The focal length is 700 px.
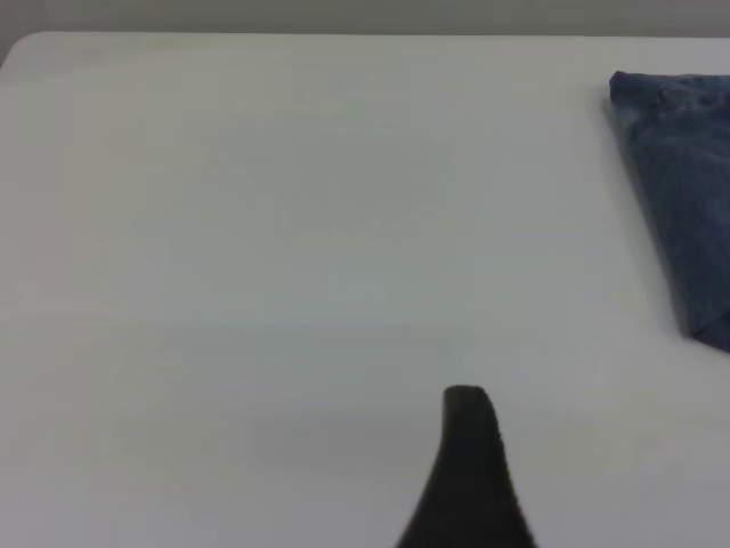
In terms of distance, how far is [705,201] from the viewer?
1.803 feet

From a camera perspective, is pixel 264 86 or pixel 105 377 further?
pixel 264 86

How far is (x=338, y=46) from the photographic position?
2.349ft

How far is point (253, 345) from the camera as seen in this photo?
494 mm

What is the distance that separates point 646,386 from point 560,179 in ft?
0.659

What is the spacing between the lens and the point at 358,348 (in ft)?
1.616

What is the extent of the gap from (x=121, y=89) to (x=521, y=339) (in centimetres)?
44.3

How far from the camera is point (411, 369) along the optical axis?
483mm

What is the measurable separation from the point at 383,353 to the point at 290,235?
0.433ft

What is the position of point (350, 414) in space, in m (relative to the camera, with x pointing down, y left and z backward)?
(0.088, 0.014, -0.462)

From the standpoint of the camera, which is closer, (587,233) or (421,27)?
(587,233)

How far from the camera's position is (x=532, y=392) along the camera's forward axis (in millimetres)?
475

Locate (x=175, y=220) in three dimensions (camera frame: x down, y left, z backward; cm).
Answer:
(-5.0, 15.9, -56.5)

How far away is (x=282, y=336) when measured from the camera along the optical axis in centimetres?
49.9

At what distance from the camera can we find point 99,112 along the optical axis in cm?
64.7

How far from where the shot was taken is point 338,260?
0.541m

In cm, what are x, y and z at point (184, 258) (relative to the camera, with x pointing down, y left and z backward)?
(-1.9, 14.5, -54.1)

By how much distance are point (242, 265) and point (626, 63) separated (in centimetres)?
44.5

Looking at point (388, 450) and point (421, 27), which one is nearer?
point (388, 450)

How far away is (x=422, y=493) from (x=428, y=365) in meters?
0.091

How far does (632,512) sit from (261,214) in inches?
13.66
